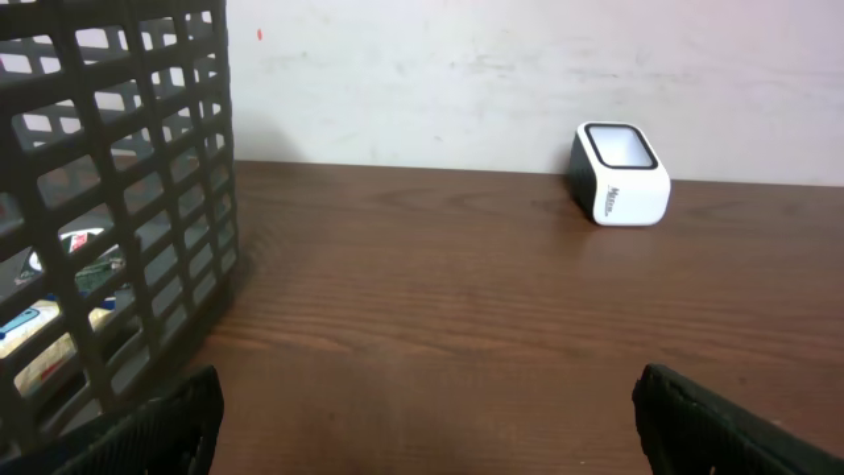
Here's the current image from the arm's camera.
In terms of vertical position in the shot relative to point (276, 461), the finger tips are further up.
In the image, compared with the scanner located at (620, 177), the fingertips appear lower.
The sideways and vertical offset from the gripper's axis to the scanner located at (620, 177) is 21 cm right and 7 cm down.
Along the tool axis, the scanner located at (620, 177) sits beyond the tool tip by 37 cm.
